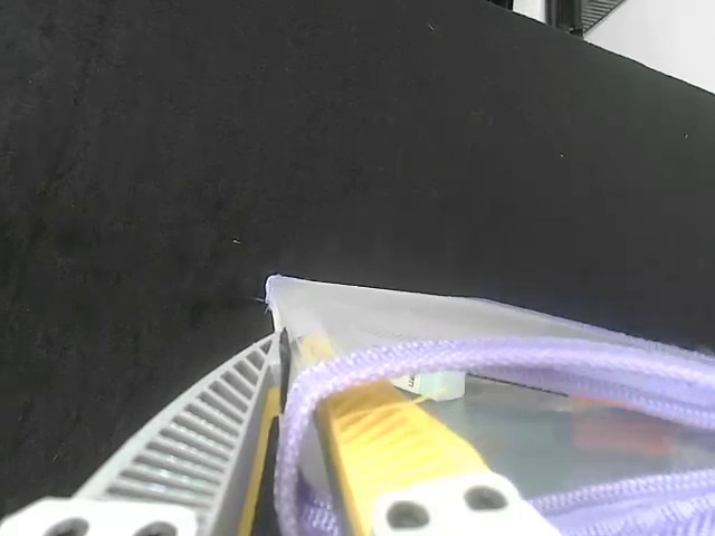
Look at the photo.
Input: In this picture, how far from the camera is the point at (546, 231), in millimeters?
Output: 340
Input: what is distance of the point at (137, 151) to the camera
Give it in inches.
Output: 11.7
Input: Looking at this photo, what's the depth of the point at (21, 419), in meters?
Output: 0.249
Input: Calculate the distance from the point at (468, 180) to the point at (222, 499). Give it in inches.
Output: 11.3
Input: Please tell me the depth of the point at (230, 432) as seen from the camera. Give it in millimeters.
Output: 100
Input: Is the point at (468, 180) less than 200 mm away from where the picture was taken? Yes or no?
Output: no
